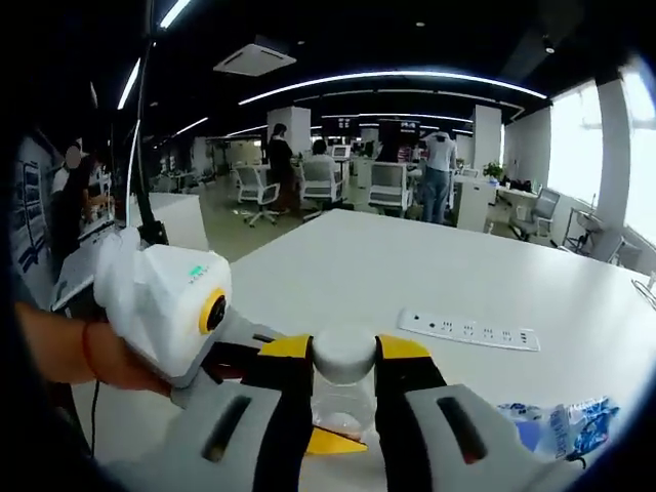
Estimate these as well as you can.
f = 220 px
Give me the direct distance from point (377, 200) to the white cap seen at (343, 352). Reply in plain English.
247 centimeters or so.
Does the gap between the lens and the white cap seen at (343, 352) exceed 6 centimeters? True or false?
true
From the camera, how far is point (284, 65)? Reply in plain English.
243 centimeters.
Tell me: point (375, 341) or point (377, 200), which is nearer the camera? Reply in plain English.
Closer: point (375, 341)
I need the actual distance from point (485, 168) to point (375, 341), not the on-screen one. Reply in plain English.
My estimate is 364 centimeters.
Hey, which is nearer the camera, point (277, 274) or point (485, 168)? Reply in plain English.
The nearer one is point (277, 274).
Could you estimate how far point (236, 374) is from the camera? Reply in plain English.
I'd say 14 centimeters.
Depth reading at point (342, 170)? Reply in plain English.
Estimated at 351 centimeters.
